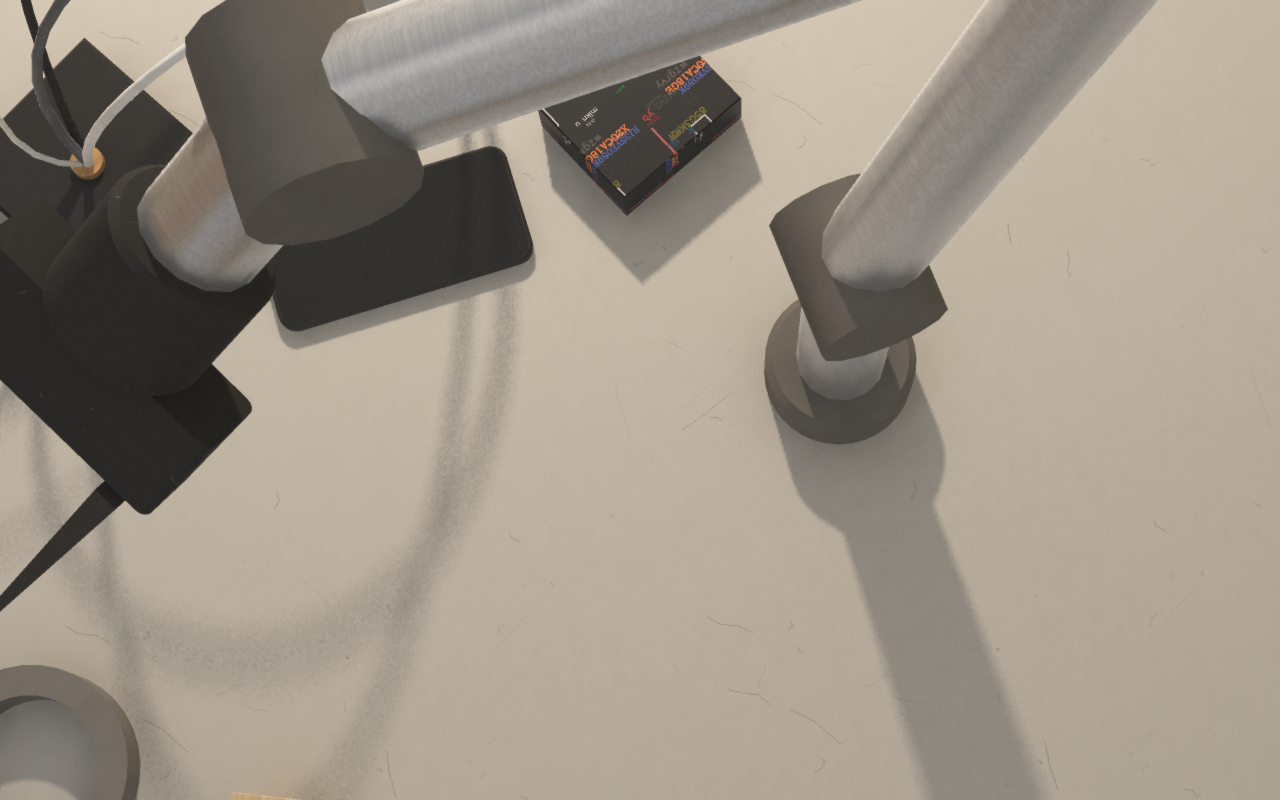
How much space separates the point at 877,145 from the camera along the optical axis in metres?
1.17

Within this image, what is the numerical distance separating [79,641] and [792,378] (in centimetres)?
40.2

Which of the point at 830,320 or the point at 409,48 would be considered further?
the point at 830,320

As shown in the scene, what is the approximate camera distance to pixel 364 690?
1113 millimetres

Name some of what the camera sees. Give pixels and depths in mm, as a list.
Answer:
- phone (410,245): 1162 mm

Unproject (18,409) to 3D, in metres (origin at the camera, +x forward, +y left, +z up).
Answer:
(1.157, 0.339, -0.005)

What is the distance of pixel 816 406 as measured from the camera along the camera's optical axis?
1103 mm

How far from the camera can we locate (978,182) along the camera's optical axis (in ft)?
2.68

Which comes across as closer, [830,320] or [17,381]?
[17,381]

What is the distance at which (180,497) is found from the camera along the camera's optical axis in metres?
1.14

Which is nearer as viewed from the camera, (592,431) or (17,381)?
(17,381)

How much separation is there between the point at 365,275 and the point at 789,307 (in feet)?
0.76

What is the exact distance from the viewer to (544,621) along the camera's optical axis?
3.665 feet

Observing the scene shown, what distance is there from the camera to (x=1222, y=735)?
1.09m

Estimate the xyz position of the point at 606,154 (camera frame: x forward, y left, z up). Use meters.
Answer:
(1.146, 0.018, 0.133)

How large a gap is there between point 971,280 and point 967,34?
0.40 meters

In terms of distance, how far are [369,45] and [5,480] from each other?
57.4 centimetres

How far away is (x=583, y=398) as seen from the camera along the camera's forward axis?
3.757 ft
